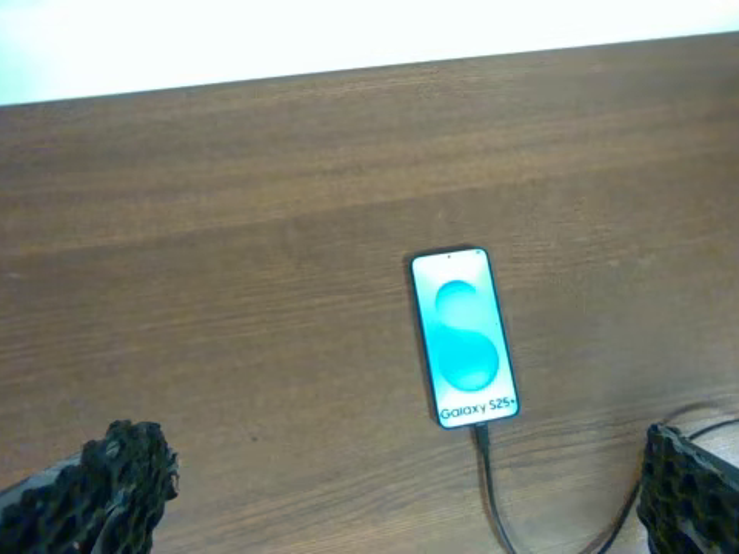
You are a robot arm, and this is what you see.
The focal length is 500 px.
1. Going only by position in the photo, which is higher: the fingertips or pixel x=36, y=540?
The fingertips are higher in the photo.
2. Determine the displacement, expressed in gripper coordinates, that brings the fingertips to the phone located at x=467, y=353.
Move the gripper 4.7 centimeters right, 19.0 centimeters down and 30.9 centimeters forward.
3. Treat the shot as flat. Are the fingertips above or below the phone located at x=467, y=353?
The fingertips appear below the phone located at x=467, y=353 in the shot.
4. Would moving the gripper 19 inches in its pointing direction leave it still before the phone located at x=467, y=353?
No.
